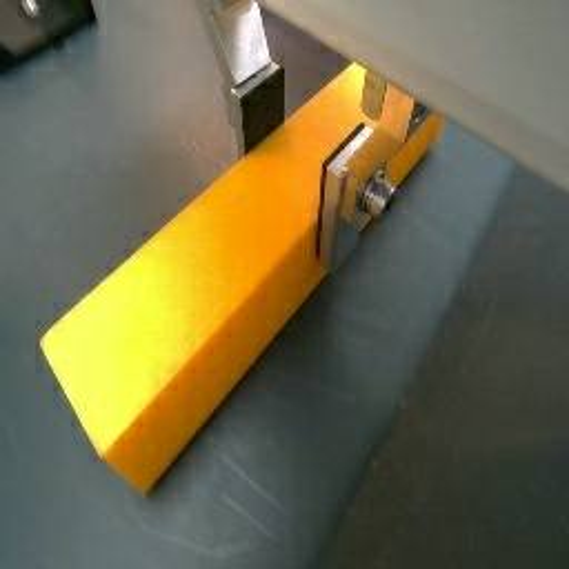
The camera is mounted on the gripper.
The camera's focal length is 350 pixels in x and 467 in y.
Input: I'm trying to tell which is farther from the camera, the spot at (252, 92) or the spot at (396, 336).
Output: the spot at (396, 336)
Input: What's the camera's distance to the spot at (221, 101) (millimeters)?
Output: 214 mm
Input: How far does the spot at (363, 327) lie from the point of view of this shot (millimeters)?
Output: 152 mm
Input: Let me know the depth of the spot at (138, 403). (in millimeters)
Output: 95 mm
